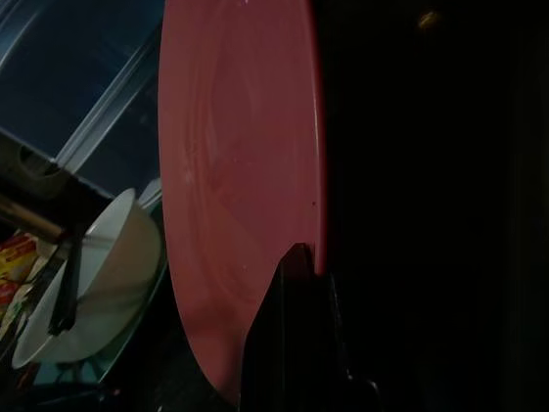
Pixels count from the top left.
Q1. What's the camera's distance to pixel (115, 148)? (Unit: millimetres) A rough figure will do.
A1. 431

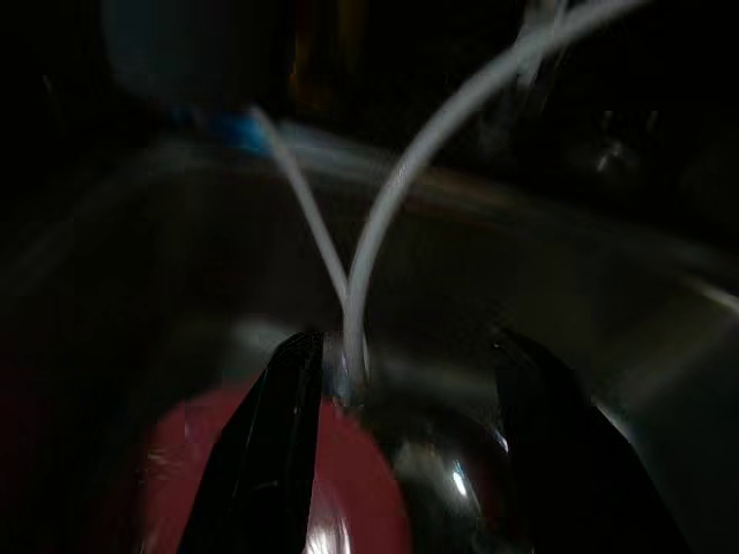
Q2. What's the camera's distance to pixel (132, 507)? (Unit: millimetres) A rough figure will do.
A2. 287

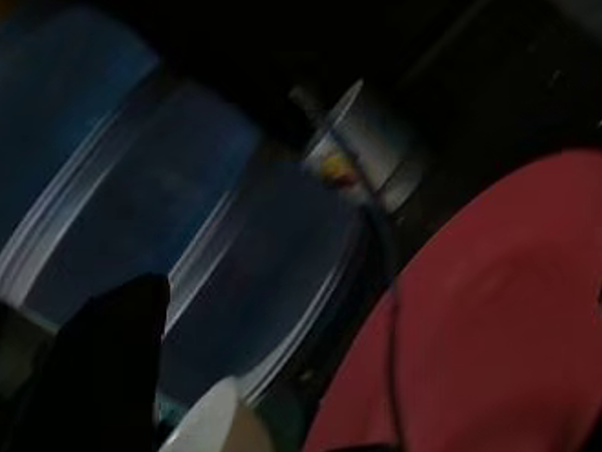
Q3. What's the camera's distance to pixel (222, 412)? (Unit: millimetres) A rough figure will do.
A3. 439

